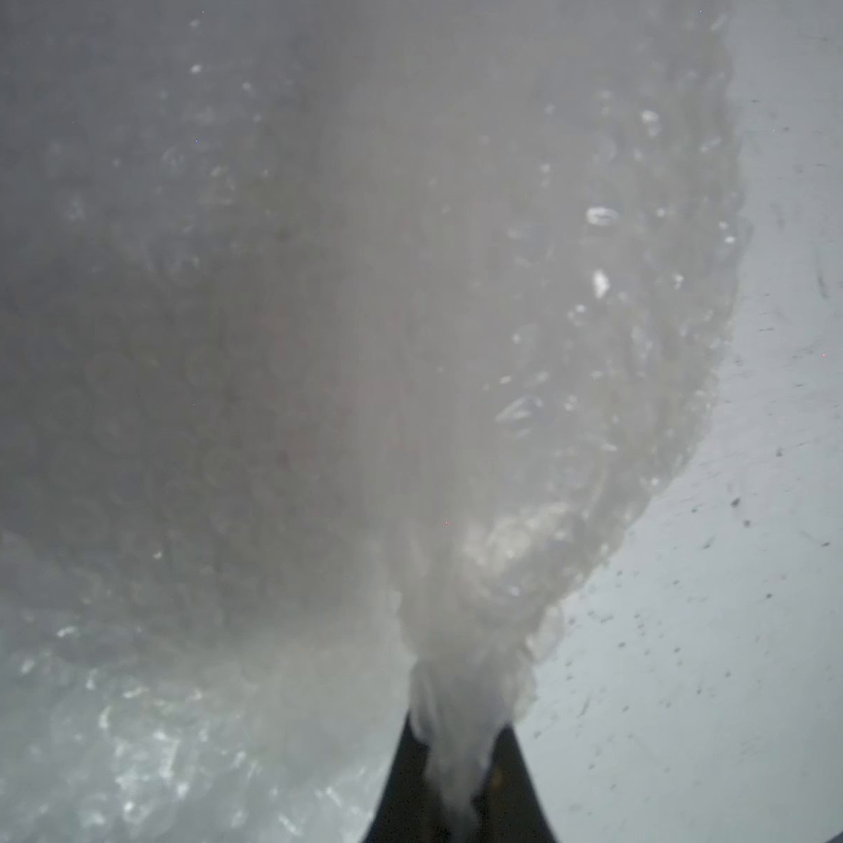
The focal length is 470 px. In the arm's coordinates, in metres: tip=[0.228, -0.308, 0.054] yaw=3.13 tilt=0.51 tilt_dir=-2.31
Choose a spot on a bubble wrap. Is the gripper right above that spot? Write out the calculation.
Bubble wrap: pixel (255, 296)
Where the gripper would land: (404, 595)
Offset right in the image ≈ -0.036 m
Offset up in the image ≈ 0.075 m
Image right, in the arm's axes = (cos(yaw), sin(yaw)) = (cos(3.13), sin(3.13)) = (-1.000, 0.012)
Image up, in the arm's axes = (-sin(yaw), cos(yaw)) = (-0.012, -1.000)
Move = offset right * image right + offset up * image up = -0.036 * (-1.000, 0.012) + 0.075 * (-0.012, -1.000) = (0.035, -0.075) m
Goal = tip + move = (0.228, -0.308) + (0.035, -0.075) = (0.263, -0.383) m
Distance to move = sqrt(0.035^2 + (-0.075)^2) = 0.083 m
Lined up (within 0.02 m)? 0.083 >= 0.02, so no
